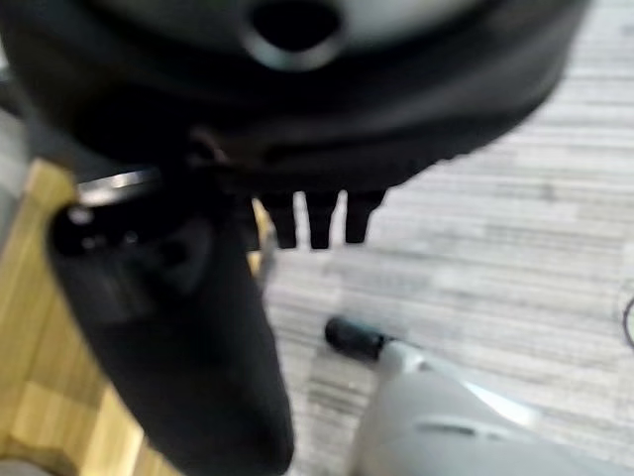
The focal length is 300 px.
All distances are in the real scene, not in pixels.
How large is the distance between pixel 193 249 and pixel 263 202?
44 millimetres

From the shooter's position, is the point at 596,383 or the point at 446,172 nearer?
the point at 596,383

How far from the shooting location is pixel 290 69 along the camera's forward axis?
45 mm

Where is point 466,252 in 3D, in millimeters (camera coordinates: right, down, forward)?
(290, 9, 582)

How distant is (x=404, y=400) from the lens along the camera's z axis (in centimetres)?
21.2

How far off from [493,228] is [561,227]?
113 millimetres

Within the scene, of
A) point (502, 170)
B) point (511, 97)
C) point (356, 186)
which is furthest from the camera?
point (502, 170)

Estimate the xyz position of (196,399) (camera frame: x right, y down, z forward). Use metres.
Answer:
(-0.029, 0.037, 0.073)

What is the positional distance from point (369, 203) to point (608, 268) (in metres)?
0.64

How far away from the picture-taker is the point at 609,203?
0.54 metres

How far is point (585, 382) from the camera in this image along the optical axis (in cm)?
49.1

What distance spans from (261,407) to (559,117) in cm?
79.4

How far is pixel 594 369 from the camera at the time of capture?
0.49 meters

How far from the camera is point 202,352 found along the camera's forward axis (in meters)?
0.07

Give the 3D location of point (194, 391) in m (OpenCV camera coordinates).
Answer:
(-0.029, 0.034, 0.072)

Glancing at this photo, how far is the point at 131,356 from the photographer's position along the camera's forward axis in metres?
0.06

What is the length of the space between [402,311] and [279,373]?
0.53 meters

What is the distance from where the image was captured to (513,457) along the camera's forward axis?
12.6cm

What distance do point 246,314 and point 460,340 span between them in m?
0.57

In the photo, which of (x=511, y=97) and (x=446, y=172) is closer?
(x=511, y=97)

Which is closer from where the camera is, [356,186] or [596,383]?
[356,186]

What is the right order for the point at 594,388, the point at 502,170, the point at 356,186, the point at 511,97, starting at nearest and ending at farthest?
the point at 511,97 < the point at 356,186 < the point at 594,388 < the point at 502,170

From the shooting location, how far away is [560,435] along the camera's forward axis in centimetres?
48.6
